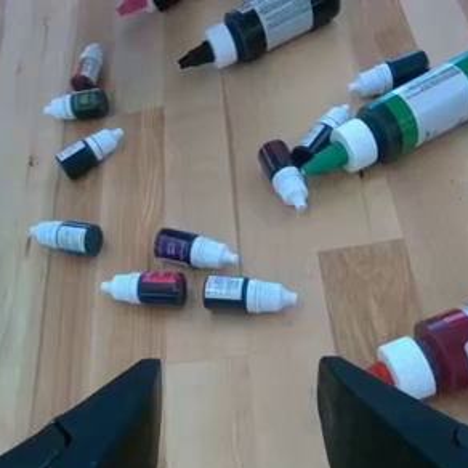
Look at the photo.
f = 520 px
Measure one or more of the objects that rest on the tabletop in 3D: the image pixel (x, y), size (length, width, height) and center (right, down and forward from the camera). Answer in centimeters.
small dropper bottle: [220, 292], [4.5, 1.5, 1.8], [0.9, 3.5, 27.3] cm
small dropper bottle: [191, 249], [4.8, 1.7, 1.7], [-2.1, 1.2, 29.6] cm
small dropper bottle: [286, 178], [4.7, 1.8, 1.7], [3.0, -3.1, 31.6] cm
black bottle: [87, 239], [4.6, 1.8, 1.9], [-10.4, 0.4, 31.8] cm

